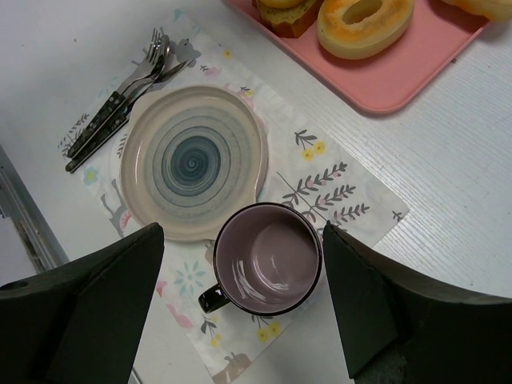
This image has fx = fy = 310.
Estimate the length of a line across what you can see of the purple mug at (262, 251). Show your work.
Physical span ≈ 8.8 cm
Edge pixels: (257, 315), (266, 202)
Span in pixels = √((266 - 257)² + (315 - 202)²) = 113 px
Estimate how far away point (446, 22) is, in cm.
31.6
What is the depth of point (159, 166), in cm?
38.6
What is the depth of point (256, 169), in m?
0.34
